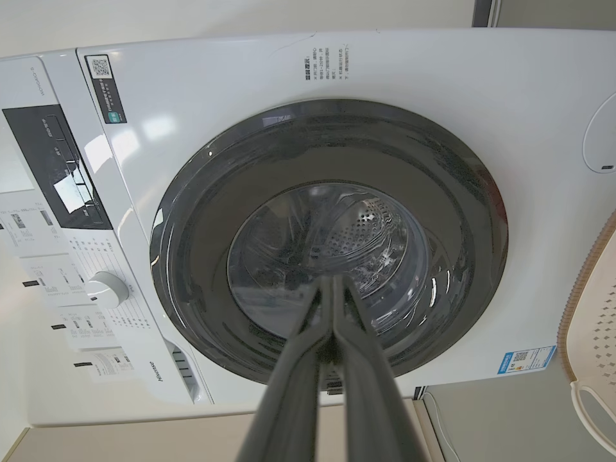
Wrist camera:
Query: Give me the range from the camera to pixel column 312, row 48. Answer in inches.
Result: 12.9 inches.
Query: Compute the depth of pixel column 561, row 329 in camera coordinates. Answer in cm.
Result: 40.6 centimeters.
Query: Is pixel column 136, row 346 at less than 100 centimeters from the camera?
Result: Yes.
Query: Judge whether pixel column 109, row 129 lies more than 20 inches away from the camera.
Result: No.
